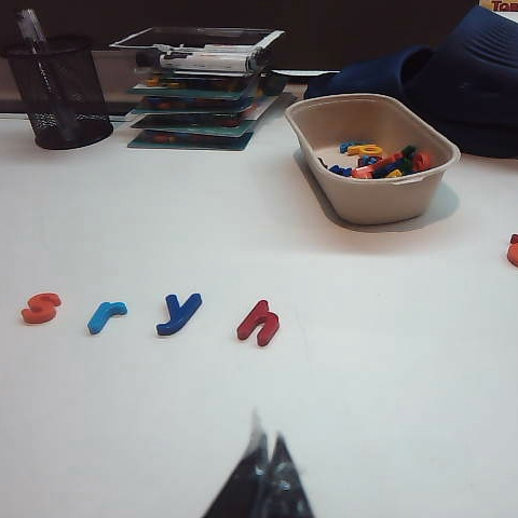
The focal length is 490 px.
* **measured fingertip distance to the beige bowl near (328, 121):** 44.1 cm
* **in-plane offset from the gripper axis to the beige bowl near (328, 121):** right: 1.4 cm, then down: 6.1 cm
